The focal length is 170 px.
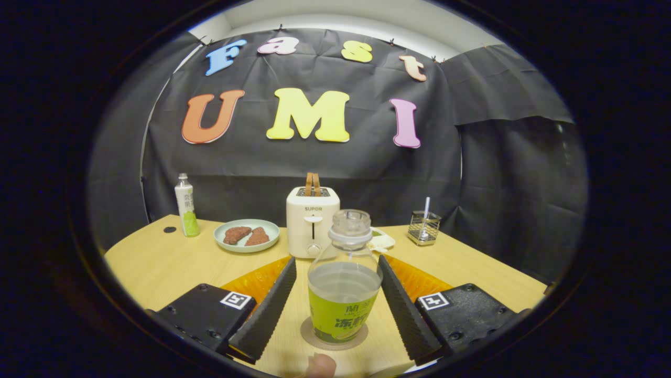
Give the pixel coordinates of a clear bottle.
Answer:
[343,277]

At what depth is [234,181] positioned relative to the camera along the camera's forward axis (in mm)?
544

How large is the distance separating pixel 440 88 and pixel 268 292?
1355 mm

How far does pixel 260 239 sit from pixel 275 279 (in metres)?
0.36

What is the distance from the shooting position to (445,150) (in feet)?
2.62

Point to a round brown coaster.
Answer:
(307, 332)

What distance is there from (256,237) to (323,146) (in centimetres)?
44.3

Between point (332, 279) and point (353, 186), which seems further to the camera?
point (353, 186)

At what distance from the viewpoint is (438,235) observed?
1.829 ft

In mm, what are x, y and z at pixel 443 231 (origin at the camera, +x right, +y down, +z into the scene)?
(632, 273, 867)

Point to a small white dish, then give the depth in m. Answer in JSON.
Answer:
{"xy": [382, 241], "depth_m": 0.467}

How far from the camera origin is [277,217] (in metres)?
0.61

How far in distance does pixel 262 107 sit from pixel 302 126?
207mm

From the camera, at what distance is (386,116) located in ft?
2.27

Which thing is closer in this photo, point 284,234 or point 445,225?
point 284,234

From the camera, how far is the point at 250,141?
552mm

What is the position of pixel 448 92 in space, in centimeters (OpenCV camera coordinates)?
(75.7, -80.3, 77.8)

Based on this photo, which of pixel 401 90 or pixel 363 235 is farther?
pixel 401 90

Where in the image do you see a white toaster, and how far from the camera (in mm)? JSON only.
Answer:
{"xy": [313, 220], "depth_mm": 335}

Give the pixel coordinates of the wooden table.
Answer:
(157, 268)

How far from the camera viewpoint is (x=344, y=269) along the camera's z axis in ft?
0.36

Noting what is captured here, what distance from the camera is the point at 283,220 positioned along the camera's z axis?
2.017 ft

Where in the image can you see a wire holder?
[423, 227]
